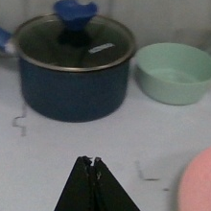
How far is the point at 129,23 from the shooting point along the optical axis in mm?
613

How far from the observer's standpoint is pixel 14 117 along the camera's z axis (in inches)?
20.54

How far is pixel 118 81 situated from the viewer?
516 mm

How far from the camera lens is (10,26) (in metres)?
0.587

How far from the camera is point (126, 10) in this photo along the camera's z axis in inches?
23.42

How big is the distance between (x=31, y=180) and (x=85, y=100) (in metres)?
0.127

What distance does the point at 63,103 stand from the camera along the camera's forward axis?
50.1cm

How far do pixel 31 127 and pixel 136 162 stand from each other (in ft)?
0.471

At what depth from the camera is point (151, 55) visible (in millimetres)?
624

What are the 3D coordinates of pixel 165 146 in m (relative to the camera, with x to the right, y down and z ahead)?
(0.074, 0.051, 0.506)

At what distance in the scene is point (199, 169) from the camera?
437mm

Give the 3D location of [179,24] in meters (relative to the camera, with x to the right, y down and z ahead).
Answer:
(0.118, -0.132, 0.635)

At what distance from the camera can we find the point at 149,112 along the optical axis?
0.558 metres

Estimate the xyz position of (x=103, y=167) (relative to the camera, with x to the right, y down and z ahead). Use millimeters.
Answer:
(-1, 15, 95)
